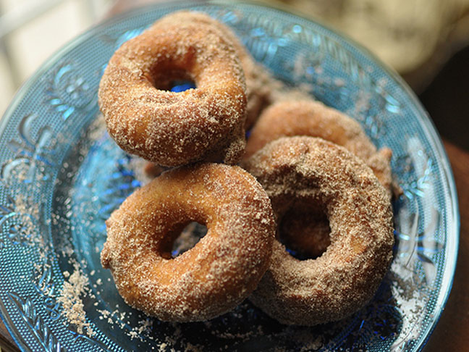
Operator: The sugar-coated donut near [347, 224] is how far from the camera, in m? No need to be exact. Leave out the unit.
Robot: 0.32
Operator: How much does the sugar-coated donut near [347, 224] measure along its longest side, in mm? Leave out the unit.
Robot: 75
